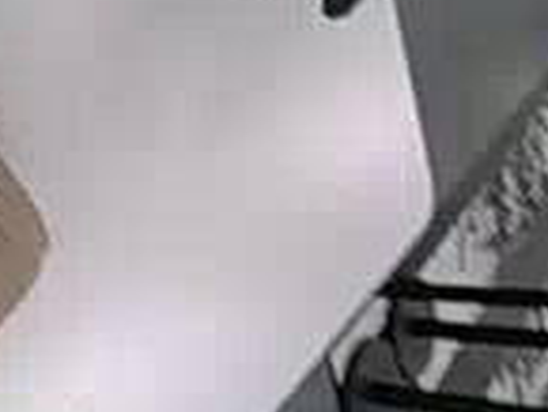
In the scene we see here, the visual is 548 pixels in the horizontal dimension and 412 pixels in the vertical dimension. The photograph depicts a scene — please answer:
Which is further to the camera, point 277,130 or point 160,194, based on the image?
point 277,130

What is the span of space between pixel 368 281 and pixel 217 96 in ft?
0.822

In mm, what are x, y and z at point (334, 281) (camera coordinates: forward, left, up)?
(682, -47, -61)

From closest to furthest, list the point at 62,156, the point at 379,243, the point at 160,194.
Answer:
1. the point at 62,156
2. the point at 160,194
3. the point at 379,243

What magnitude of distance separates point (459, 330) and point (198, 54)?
7.137ft

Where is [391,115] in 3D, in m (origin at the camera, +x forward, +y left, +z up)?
(0.765, -0.104, 0.084)

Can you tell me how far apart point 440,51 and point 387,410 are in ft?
4.283

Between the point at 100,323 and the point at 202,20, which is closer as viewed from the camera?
the point at 100,323

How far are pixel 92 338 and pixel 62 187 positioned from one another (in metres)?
0.089

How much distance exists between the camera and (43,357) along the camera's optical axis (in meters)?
0.432

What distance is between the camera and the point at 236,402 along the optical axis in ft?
1.873

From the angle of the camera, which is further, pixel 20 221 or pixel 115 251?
pixel 115 251

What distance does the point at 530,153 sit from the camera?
3828mm

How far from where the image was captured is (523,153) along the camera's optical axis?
3.764 meters

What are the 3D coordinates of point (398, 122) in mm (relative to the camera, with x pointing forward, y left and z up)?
(779, -113, 78)

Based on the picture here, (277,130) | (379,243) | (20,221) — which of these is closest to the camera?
(20,221)

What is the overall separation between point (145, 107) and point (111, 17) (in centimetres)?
5.9

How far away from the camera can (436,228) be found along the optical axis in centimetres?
299.3

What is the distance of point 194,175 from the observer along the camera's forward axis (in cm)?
53.8

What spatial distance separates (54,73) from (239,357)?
24.3cm

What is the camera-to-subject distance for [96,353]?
1.523 feet

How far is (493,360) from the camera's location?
3332mm

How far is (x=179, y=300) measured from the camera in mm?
523
